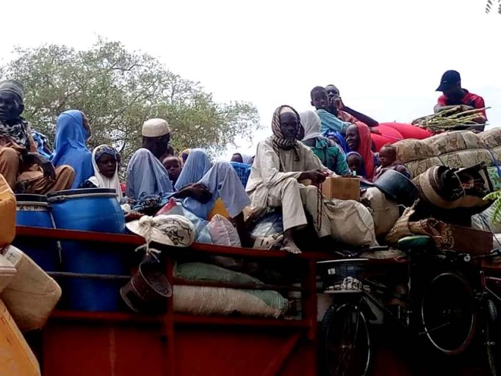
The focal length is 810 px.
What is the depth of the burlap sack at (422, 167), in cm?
793.8
